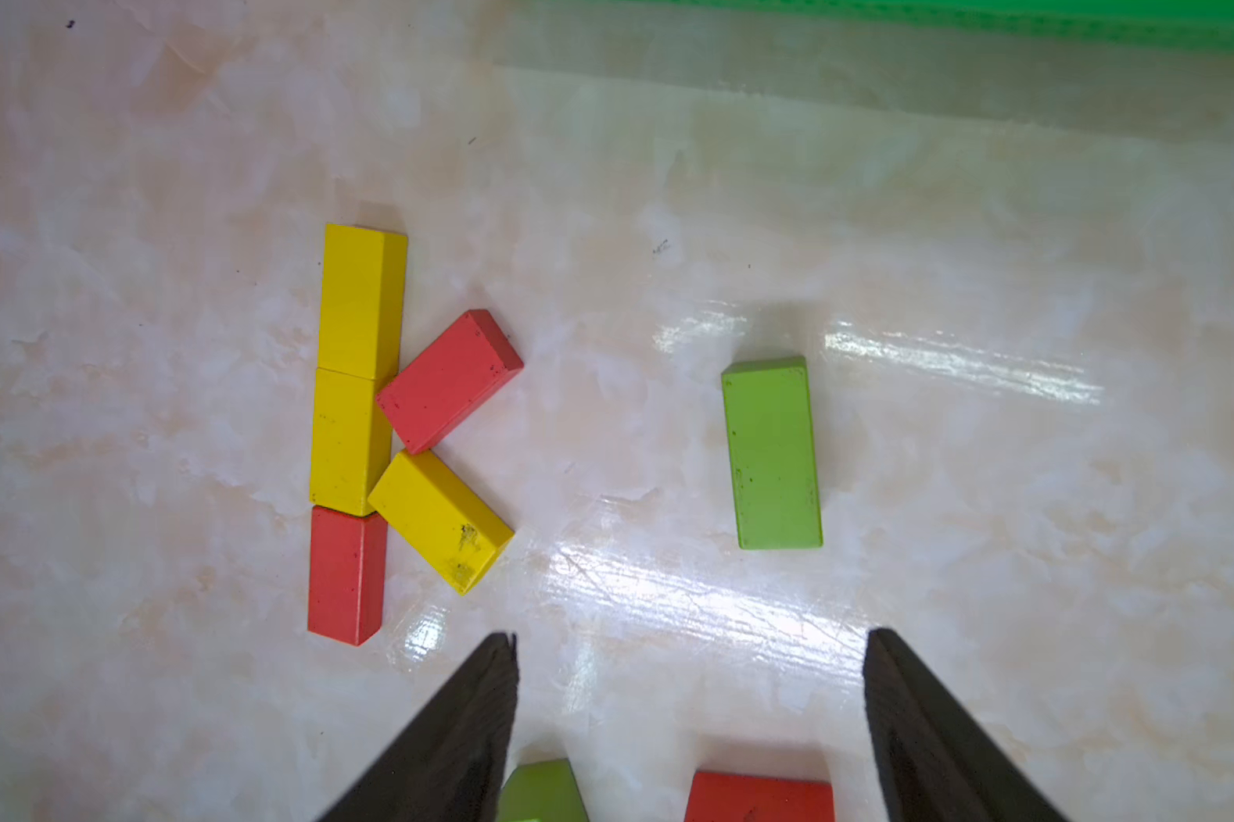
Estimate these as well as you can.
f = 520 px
I'm trying to tell which is farther from the camera, the red block @ column 345, row 573 or the worktop @ column 1067, row 480.
Answer:
the red block
How broad is the red block @ column 345, row 573 (millimeters)?
Answer:
35 mm
How far does the lone green block @ column 773, row 455 sit from the red block @ column 345, row 573 (millimeters)?
Answer:
211 mm
